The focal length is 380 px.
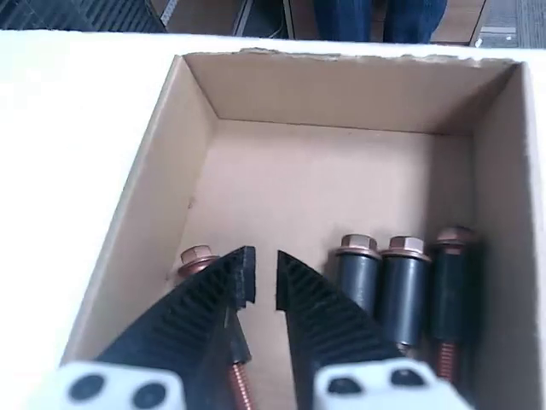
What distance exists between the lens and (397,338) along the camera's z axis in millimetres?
145

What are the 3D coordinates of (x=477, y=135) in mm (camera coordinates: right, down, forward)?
(93, -33, 184)

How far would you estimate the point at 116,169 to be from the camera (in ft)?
0.730

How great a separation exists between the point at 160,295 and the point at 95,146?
0.350ft

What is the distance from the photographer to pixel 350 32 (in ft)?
2.747

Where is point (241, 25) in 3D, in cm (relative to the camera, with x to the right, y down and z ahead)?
(-12.5, -56.4, 121.0)

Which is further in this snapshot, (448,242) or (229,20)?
(229,20)

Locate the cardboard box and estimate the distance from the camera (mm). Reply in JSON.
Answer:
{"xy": [341, 85], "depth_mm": 183}

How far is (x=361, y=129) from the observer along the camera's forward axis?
0.203 m

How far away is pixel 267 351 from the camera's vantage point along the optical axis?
0.166 m

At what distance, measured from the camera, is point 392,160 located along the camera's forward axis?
0.193 m

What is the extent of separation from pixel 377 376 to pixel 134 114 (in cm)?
21.5

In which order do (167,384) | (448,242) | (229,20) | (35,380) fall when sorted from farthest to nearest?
(229,20), (35,380), (448,242), (167,384)

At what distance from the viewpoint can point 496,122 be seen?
0.161 meters

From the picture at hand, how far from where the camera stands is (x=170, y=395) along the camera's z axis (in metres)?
0.071

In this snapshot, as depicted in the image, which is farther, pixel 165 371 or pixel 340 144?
pixel 340 144

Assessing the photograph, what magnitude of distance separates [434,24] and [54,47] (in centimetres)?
76.1

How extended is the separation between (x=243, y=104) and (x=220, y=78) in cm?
2.0
